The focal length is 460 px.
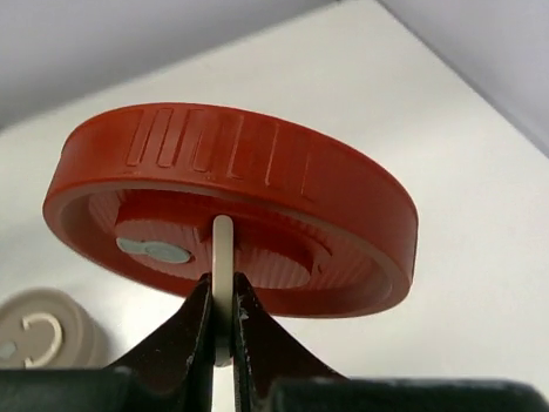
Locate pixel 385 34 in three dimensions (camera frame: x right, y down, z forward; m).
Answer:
(0.165, -0.258, 0.713)

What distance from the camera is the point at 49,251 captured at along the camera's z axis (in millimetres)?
538

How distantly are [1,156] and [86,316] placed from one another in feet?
1.13

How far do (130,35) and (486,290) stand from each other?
621mm

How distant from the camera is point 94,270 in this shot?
51.9cm

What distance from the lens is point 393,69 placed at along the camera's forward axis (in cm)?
66.9

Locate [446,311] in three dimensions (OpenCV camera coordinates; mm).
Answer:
(170, 105, 468)

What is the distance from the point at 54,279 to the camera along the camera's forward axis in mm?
516

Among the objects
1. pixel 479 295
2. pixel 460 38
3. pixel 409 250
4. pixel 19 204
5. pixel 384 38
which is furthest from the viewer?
pixel 384 38

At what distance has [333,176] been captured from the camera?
111 mm

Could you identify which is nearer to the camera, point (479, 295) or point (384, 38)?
point (479, 295)

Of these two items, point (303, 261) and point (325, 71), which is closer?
point (303, 261)

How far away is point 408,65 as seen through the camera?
2.199 feet

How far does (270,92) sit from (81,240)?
0.54 meters

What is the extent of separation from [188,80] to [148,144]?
0.62 m

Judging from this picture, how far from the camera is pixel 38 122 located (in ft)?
2.20

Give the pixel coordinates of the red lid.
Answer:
(235, 209)

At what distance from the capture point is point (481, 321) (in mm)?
461
